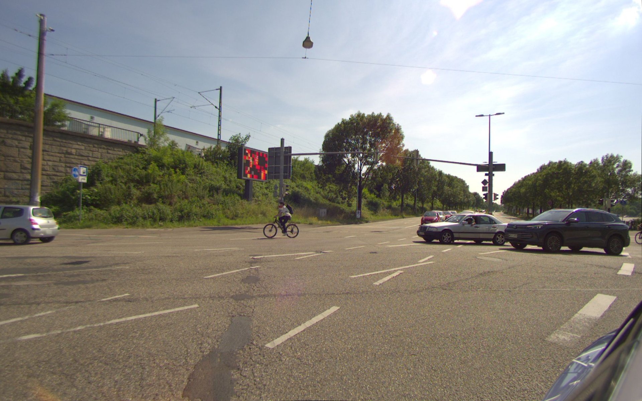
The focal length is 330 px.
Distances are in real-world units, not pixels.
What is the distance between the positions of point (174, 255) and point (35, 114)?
16.0m

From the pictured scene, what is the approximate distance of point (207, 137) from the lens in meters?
70.1

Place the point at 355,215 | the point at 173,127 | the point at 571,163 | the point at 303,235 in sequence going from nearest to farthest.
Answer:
the point at 303,235 < the point at 355,215 < the point at 571,163 < the point at 173,127

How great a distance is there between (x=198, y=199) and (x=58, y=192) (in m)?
8.88

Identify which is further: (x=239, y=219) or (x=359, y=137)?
(x=359, y=137)

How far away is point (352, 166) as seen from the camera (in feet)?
151

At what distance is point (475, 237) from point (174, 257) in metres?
12.5

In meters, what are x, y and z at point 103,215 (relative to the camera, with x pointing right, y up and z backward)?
(-13.29, -1.10, -20.73)

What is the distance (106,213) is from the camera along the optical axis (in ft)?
68.9

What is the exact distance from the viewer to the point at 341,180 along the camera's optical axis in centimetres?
3894

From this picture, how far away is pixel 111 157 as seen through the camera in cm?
2655

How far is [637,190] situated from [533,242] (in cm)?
4478

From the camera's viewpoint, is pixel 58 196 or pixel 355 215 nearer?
pixel 58 196

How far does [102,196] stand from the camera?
72.3 feet

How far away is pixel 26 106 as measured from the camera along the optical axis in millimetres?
22372

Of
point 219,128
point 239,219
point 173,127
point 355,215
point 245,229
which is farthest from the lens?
point 173,127

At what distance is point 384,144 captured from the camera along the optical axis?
44.1 metres

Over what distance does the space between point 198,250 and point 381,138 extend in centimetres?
3582

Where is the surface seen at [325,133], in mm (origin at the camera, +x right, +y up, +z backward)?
(1125, 7746, -42012)

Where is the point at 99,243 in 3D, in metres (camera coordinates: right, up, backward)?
(-8.37, -1.75, -12.77)

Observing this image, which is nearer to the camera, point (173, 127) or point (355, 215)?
point (355, 215)

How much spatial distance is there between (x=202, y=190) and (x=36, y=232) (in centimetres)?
1473

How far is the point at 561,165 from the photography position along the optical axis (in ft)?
145
